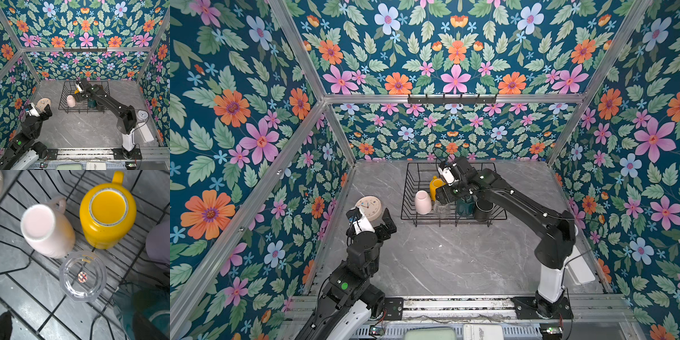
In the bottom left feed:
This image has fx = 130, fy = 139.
Question: Roughly how far is the yellow mug near <108, 210> from the spot at <45, 298> in the actual scene?
a: 22 centimetres
b: 36 centimetres
Answer: a

Question: distance between the spot at <160, 328> and the pale-pink mug near <46, 228>?
a: 8 centimetres
b: 34 centimetres
c: 67 centimetres
d: 17 centimetres
Answer: d

Question: how far between the spot at <73, 174> and the spot at <27, 240>
a: 33 centimetres
b: 15 centimetres
c: 49 centimetres
d: 22 centimetres
Answer: d

Question: What's the distance to the pale-pink mug near <46, 228> from the camera position?
a: 11 centimetres
b: 18 centimetres
Answer: b

Question: Quick check: how far is the spot at <130, 204> from the spot at <74, 179>?
a: 12 centimetres
b: 20 centimetres
Answer: b

Question: Distance from camera to the yellow mug near <108, 210>: does it exceed 42 centimetres?
a: No
b: Yes
Answer: a

Question: Estimate the distance from the camera to the spot at <74, 179>.
a: 17 centimetres
b: 32 centimetres
Answer: b

